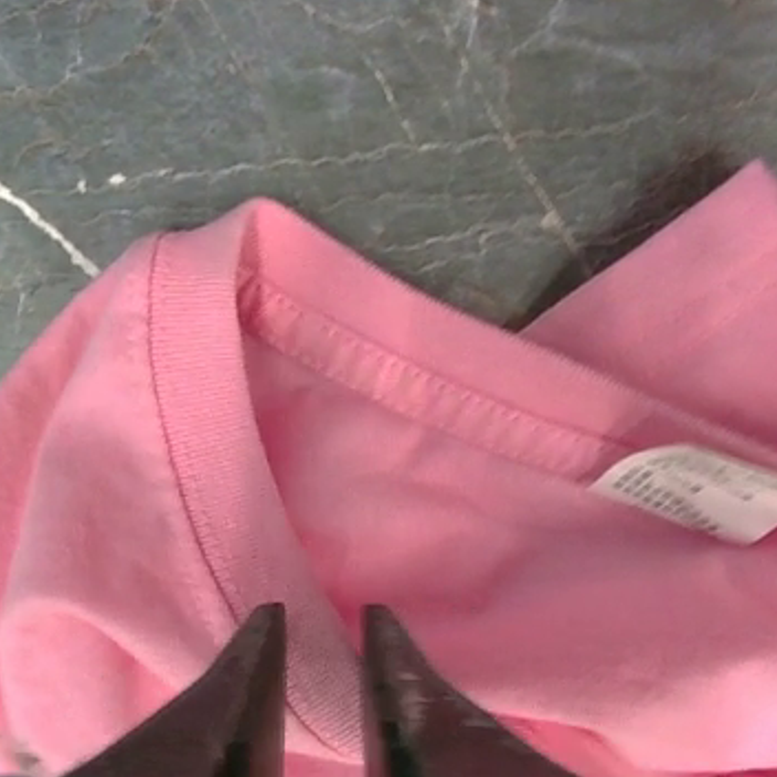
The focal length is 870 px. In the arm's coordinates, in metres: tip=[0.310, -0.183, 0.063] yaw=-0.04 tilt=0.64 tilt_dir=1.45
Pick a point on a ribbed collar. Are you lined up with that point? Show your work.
Ribbed collar: pixel (210, 427)
Where the gripper would land if it went straight down: (319, 624)
Gap right in the picture ≈ -0.018 m
Gap up in the picture ≈ 0.032 m
Picture right, in the arm's axes = (cos(yaw), sin(yaw)) = (cos(-0.04), sin(-0.04)) = (0.999, -0.040)
Picture up, in the arm's axes = (-sin(yaw), cos(yaw)) = (0.040, 0.999)
Move = gap right × picture right + gap up × picture up = -0.018 × (0.999, -0.040) + 0.032 × (0.040, 0.999) = (-0.017, 0.033) m
New position = tip + move = (0.310, -0.183) + (-0.017, 0.033) = (0.293, -0.150) m
Length of the move = √((-0.017)² + 0.033²) = 0.037 m
Lined up (within 0.02 m)? 0.037 ≥ 0.02, so no
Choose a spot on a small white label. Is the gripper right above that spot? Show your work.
Small white label: pixel (711, 486)
Where the gripper would land if it went straight down: (319, 624)
Gap right in the picture ≈ 0.071 m
Gap up in the picture ≈ 0.021 m
Picture right, in the arm's axes = (cos(yaw), sin(yaw)) = (cos(-0.04), sin(-0.04)) = (0.999, -0.040)
Picture up, in the arm's axes = (-sin(yaw), cos(yaw)) = (0.040, 0.999)
Move = gap right × picture right + gap up × picture up = 0.071 × (0.999, -0.040) + 0.021 × (0.040, 0.999) = (0.072, 0.018) m
New position = tip + move = (0.310, -0.183) + (0.072, 0.018) = (0.382, -0.165) m
Length of the move = √(0.072² + 0.018²) = 0.074 m
Lined up (within 0.02 m)? 0.074 ≥ 0.02, so no
